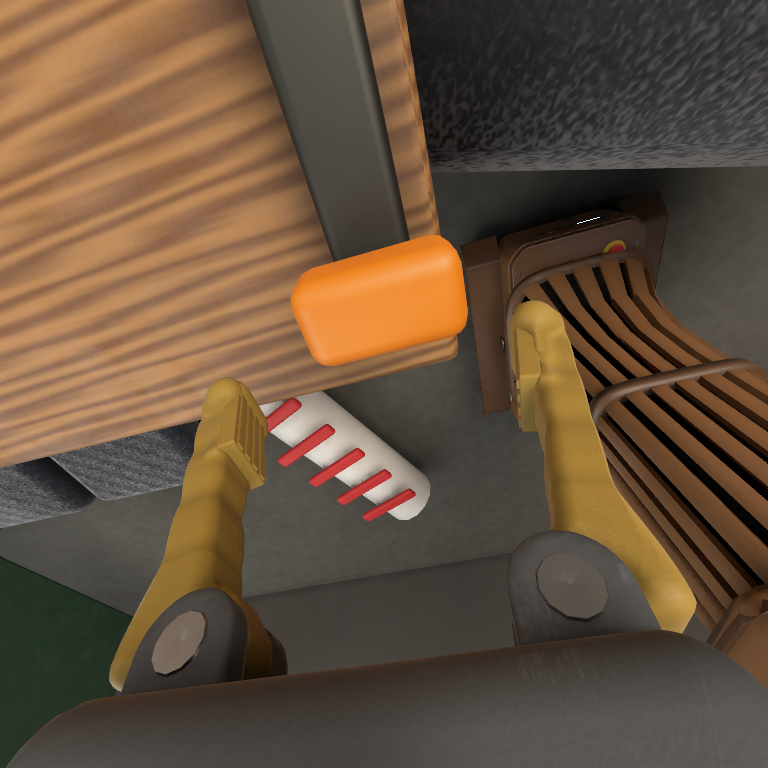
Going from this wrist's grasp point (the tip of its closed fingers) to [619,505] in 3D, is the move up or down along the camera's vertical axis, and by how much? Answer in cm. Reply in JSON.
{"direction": "down", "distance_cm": 2.6}

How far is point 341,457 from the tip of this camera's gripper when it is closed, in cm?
97.7

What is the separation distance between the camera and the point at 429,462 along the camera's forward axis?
4.560 feet

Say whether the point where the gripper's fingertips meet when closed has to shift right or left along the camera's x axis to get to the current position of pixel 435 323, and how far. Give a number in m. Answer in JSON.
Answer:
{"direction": "right", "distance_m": 0.029}

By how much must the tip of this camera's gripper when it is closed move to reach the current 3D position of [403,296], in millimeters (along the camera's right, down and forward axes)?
(12, -37, 30)

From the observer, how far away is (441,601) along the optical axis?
66.88 inches

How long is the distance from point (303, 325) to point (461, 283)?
0.270ft

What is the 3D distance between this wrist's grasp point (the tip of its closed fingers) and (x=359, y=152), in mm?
124

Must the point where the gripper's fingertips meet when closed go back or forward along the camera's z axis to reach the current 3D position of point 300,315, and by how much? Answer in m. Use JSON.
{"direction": "forward", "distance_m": 0.036}

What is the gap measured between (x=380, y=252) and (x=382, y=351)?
51 mm

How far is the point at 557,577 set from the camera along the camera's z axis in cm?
5.1

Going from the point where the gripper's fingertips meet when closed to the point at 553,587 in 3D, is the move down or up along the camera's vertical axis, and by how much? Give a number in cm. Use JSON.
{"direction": "down", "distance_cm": 3.5}

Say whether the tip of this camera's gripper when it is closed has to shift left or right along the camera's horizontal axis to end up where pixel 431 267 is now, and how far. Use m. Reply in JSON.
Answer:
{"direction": "right", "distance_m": 0.025}

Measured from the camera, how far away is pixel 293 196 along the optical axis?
228 mm

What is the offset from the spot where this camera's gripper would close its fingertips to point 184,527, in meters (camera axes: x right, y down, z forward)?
(-0.045, 0.040, -0.054)

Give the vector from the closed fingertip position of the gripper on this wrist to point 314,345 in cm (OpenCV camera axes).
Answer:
(-3.4, -1.5, 4.5)

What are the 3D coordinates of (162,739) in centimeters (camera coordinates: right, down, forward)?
(-2.5, 4.0, 3.8)

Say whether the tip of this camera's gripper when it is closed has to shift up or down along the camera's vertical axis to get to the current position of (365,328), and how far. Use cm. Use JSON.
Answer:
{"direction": "up", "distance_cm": 2.3}

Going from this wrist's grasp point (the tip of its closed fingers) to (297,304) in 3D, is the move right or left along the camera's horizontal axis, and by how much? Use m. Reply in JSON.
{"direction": "left", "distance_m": 0.040}

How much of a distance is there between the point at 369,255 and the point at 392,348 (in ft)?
0.164
